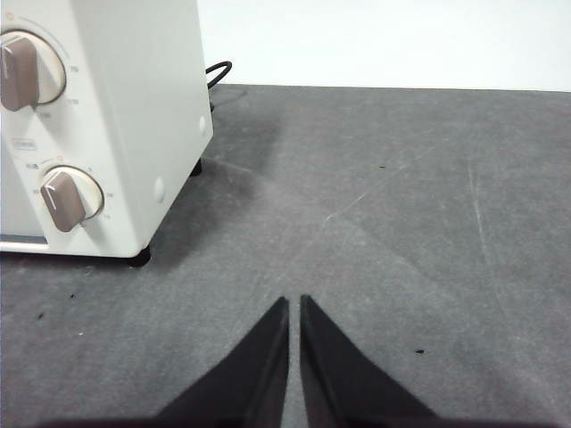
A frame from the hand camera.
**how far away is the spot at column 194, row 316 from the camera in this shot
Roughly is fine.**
265 millimetres.

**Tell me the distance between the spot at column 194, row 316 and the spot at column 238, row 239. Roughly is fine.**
85 millimetres.

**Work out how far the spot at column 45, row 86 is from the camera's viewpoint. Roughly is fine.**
207 millimetres.

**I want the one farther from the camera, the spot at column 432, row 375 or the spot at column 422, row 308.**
The spot at column 422, row 308.

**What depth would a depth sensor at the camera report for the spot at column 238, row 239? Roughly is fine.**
333 millimetres.

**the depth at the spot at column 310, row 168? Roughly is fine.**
435 millimetres.

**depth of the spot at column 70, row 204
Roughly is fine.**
237 millimetres.

